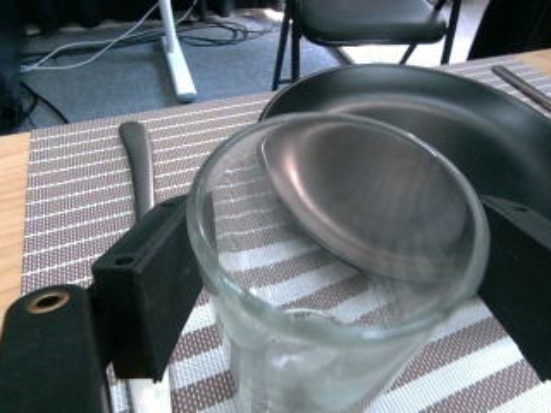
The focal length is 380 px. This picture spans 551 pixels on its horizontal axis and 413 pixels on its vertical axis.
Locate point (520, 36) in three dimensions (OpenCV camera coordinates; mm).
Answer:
(827, -573, 1192)

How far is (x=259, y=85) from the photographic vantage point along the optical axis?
1480 millimetres

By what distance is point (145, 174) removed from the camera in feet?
0.765

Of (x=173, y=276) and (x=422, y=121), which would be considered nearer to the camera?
(x=173, y=276)

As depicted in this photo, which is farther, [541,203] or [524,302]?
[541,203]

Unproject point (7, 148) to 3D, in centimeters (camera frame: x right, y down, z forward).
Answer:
(-17.7, -3.8, 26.1)

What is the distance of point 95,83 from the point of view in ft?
4.822

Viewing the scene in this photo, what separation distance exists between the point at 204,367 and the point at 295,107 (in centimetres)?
17.6

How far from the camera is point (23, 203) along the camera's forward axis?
0.746ft

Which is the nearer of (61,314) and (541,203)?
(61,314)

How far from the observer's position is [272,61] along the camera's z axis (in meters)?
1.606

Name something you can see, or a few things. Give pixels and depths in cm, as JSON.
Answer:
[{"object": "knife", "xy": [142, 169], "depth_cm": 23.6}]

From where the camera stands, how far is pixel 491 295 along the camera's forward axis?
88 mm

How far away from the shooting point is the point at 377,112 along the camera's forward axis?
0.274 m

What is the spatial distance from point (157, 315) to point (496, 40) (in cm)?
154.6

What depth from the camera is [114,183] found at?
23.9 centimetres

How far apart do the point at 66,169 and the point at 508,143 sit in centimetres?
29.7

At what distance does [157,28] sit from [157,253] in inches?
77.20
